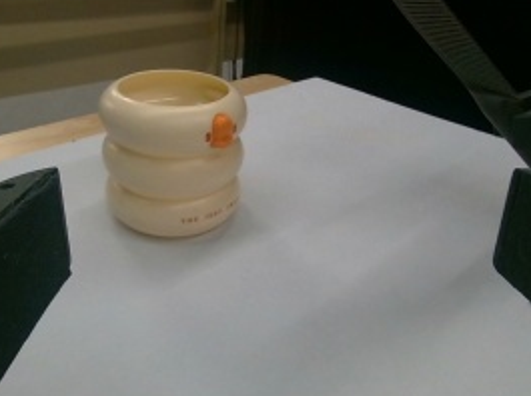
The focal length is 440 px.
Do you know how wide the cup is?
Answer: Close to 9.8cm.
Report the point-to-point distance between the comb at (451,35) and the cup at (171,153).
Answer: My estimate is 17.9cm.
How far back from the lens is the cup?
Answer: Close to 27.5cm.
